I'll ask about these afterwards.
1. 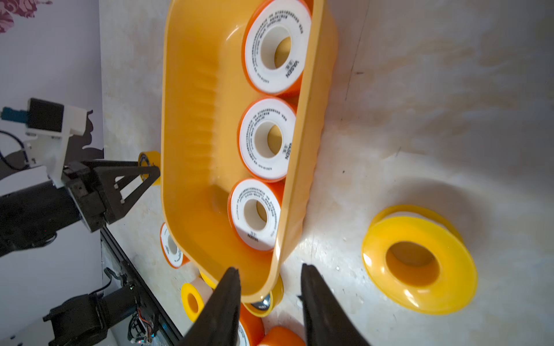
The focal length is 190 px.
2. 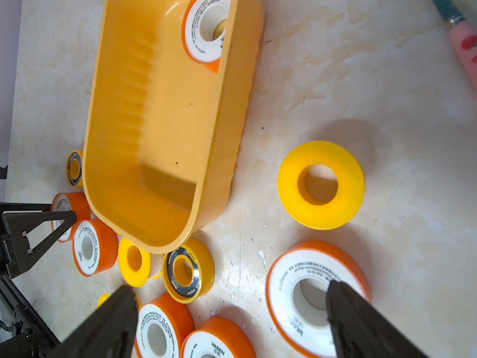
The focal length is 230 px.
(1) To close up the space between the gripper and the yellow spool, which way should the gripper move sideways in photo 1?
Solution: right
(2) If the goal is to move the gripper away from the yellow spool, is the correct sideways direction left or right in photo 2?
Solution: left
